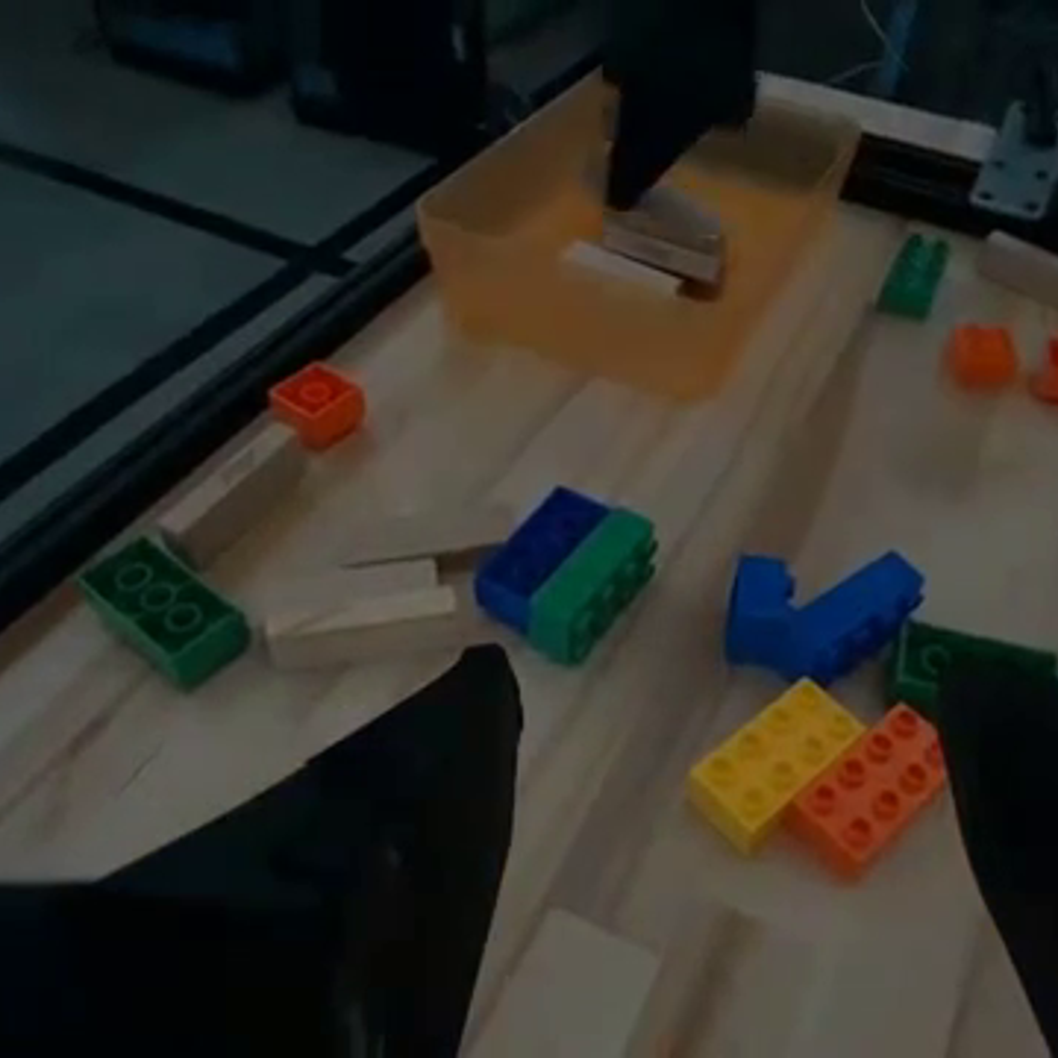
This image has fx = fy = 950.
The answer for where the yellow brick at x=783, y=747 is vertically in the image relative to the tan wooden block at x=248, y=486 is down.
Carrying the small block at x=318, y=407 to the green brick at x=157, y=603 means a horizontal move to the left in the frame.
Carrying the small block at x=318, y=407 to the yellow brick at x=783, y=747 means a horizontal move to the right in the frame.
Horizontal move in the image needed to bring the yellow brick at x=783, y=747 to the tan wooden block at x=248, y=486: left.
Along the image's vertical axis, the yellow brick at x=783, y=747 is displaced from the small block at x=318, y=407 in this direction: down.
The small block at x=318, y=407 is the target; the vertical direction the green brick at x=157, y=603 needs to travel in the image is up.
